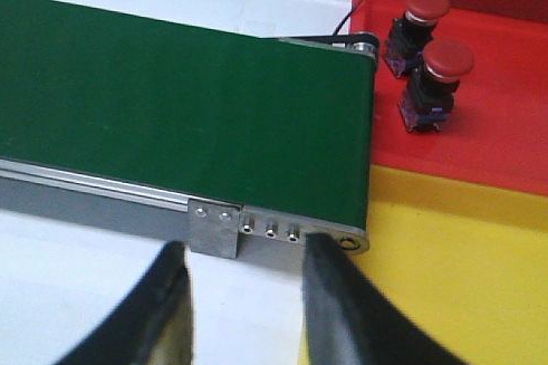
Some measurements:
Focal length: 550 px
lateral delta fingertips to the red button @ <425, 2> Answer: 0.145 meters right
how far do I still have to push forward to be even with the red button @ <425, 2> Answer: 0.364 meters
